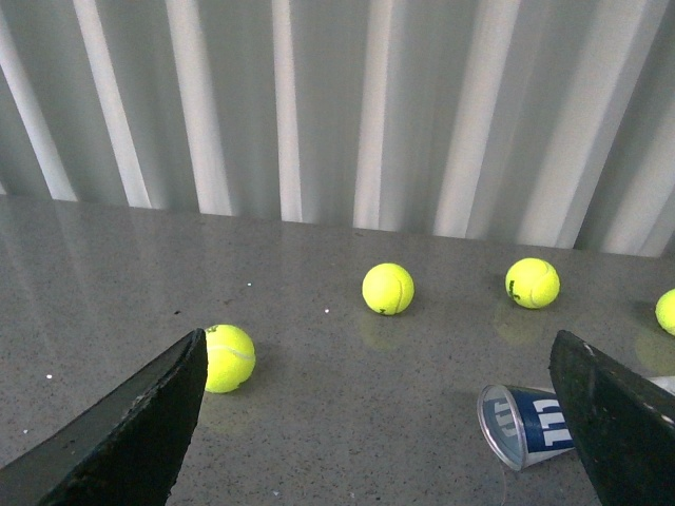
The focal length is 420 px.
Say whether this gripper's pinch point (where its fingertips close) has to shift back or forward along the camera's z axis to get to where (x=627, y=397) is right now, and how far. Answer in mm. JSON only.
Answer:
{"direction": "back", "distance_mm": 25}

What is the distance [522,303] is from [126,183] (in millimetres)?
713

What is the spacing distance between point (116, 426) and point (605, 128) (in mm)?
737

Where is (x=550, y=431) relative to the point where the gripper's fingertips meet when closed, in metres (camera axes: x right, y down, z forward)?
(0.164, 0.119, 0.237)

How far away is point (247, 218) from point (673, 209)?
72.1 cm

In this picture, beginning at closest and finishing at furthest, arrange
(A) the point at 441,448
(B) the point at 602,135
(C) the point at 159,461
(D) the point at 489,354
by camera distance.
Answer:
(C) the point at 159,461 → (A) the point at 441,448 → (D) the point at 489,354 → (B) the point at 602,135

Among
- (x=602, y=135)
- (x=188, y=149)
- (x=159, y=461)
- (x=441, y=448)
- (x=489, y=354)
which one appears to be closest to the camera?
(x=159, y=461)

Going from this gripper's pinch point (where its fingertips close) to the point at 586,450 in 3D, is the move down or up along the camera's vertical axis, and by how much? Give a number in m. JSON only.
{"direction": "down", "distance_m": 0.019}

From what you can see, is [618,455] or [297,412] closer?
[618,455]

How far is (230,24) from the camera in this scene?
617 mm

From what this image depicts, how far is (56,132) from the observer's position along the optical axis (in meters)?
0.765

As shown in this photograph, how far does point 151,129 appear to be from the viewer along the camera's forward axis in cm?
73.5

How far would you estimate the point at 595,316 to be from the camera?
576mm

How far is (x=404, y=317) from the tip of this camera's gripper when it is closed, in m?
0.461

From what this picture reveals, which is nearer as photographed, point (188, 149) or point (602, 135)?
point (602, 135)

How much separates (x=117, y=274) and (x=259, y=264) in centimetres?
20.4

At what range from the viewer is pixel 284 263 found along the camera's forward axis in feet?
2.150

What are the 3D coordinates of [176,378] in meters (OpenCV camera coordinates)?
(-0.031, 0.023, 0.082)

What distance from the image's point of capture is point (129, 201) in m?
0.813

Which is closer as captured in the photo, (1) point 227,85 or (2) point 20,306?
(2) point 20,306

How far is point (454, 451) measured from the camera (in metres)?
0.385

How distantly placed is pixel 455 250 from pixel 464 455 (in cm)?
40.3

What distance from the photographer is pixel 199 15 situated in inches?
23.80

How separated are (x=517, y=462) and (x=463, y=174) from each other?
45.3 cm

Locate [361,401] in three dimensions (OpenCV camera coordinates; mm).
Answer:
(25, 146, 431)

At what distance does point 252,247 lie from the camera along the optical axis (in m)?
0.694

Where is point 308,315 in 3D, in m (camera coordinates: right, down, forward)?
(-0.037, 0.073, 0.546)
